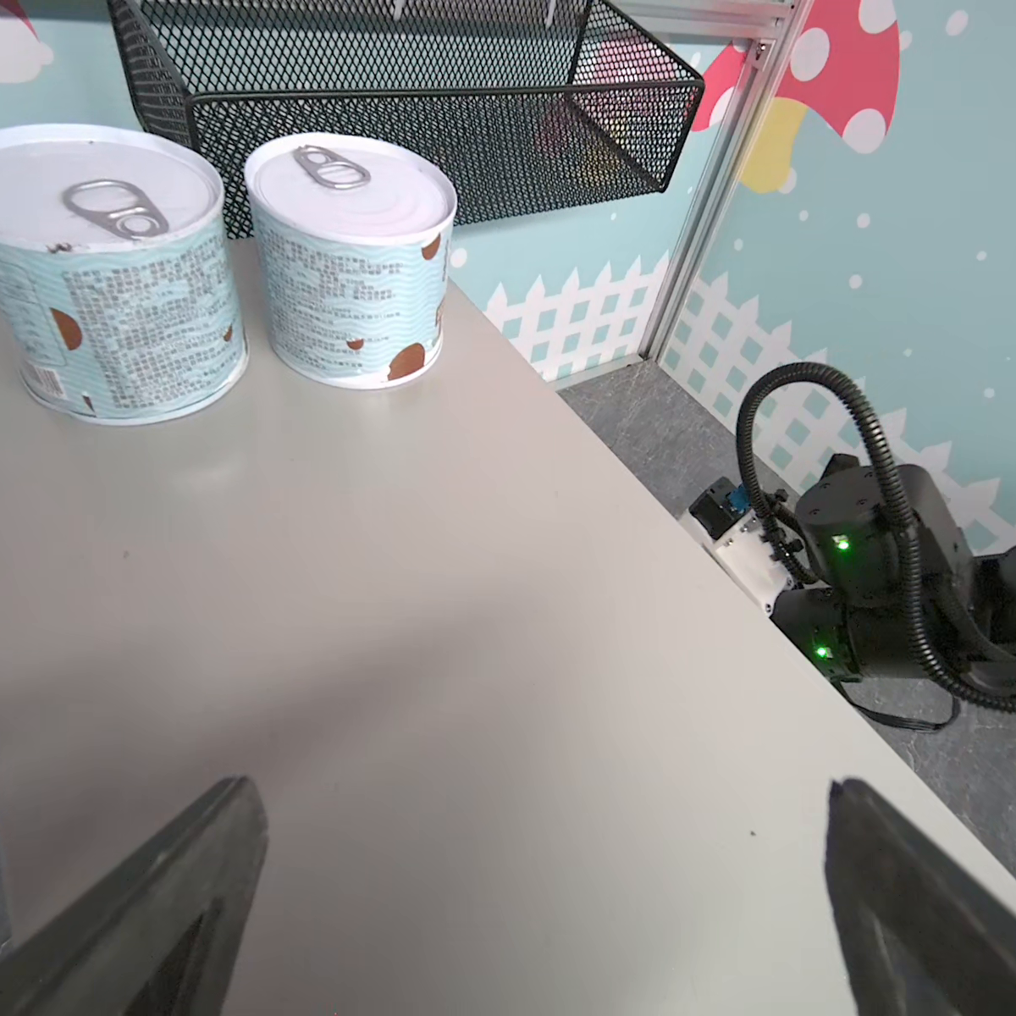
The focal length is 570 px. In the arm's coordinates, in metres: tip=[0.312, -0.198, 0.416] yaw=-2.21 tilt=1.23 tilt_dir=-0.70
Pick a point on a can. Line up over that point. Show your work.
Can: at (84, 213)
Where the gripper would land: (488, 894)
Offset right in the image ≈ -0.137 m
Offset up in the image ≈ 0.142 m
Image right, in the arm's axes = (cos(yaw), sin(yaw)) = (cos(-2.21), sin(-2.21)) = (-0.597, -0.803)
Image up, in the arm's axes = (-sin(yaw), cos(yaw)) = (0.803, -0.597)
Move = offset right * image right + offset up * image up = -0.137 * (-0.597, -0.803) + 0.142 * (0.803, -0.597) = (0.196, 0.025) m
Target = tip + move = (0.312, -0.198) + (0.196, 0.025) = (0.508, -0.173) m
Length of the move = sqrt(0.196^2 + 0.025^2) = 0.198 m
Lined up before the move (within 0.02 m)? 0.198 >= 0.02, so no
